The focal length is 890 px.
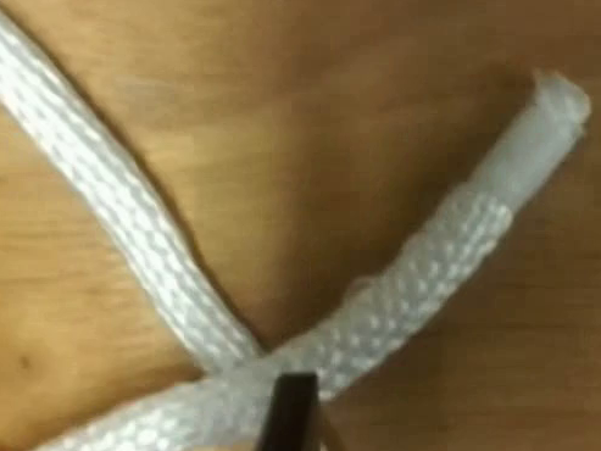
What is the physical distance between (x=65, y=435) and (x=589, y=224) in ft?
0.42

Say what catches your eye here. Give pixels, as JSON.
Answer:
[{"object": "white rope", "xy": [218, 402]}]

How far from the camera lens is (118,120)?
7.78 inches

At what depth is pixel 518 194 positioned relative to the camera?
0.634ft

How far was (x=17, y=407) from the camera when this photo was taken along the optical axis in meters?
0.21

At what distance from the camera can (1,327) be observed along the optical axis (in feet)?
0.67

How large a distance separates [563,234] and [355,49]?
6.2cm

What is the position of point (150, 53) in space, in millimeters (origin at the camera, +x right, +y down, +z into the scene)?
(-31, -36, 196)

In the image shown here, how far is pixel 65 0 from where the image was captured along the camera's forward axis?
0.640 feet

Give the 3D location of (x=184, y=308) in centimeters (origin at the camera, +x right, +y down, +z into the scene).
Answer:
(-2.5, 1.9, 20.0)

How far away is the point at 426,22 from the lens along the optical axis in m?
0.19

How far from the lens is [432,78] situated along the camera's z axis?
0.19 m

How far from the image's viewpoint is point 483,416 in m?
0.20

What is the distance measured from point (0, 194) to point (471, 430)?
117mm

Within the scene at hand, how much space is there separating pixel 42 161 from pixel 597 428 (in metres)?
0.14
